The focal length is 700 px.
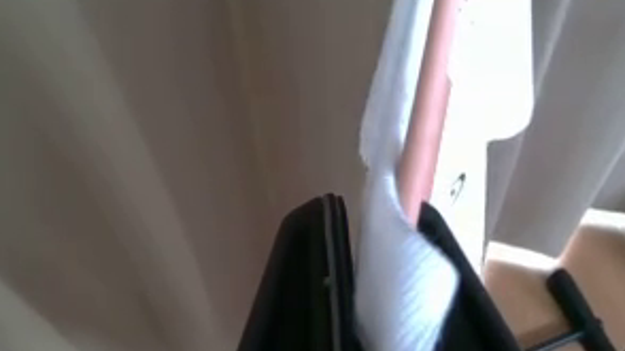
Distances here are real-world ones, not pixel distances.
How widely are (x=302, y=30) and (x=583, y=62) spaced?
397 millimetres

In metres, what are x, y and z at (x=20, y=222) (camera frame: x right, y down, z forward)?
(-0.298, 0.048, 0.701)

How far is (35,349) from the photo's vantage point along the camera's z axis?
3.064ft

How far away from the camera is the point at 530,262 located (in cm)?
135.6

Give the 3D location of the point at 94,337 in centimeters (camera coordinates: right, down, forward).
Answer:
(-31.2, 23.2, 97.1)

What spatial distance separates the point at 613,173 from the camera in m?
1.226

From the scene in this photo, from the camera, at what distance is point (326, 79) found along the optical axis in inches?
28.35

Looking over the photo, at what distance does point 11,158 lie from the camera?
0.622 m

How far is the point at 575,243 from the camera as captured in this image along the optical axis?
1383 millimetres

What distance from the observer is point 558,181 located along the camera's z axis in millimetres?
1121

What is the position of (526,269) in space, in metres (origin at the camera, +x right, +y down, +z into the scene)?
(0.424, 0.187, 1.361)

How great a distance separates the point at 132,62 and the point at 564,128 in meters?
0.640

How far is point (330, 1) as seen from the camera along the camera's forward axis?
2.077 ft

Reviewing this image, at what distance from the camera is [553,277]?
132.8cm

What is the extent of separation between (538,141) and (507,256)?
396 millimetres
